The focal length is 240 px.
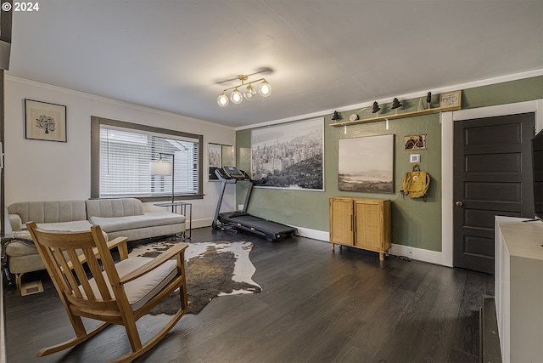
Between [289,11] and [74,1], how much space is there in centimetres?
165

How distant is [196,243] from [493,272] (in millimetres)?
4357

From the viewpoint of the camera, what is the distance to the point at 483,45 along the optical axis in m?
2.38

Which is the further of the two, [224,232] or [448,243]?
[224,232]

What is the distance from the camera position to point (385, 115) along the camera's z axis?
4.00 meters

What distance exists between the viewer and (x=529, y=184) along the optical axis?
2881 mm

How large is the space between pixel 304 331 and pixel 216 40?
106 inches

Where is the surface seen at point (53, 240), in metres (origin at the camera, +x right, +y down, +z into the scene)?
(-1.33, 0.36, 1.49)

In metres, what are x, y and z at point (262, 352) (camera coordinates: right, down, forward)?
(-0.06, 1.20, 1.71)

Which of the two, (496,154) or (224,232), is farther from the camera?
(224,232)

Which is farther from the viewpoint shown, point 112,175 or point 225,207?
point 225,207

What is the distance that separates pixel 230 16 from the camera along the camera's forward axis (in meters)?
2.01

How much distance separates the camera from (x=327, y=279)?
2941 mm

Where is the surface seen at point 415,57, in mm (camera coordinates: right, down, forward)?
(1561, -1344, 2643)

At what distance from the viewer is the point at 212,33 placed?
2242 mm

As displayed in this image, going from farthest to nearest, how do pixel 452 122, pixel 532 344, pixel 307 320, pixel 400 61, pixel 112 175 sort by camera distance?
pixel 112 175 → pixel 452 122 → pixel 400 61 → pixel 307 320 → pixel 532 344

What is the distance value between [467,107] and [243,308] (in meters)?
3.80

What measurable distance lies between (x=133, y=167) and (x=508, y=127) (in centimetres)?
587

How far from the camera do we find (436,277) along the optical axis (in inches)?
119

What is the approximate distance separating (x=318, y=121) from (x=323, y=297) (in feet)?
11.1

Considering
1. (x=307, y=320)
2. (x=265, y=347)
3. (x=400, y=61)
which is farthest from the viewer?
(x=400, y=61)

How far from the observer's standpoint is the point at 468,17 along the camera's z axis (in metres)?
1.98

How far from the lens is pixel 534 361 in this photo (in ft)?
3.48
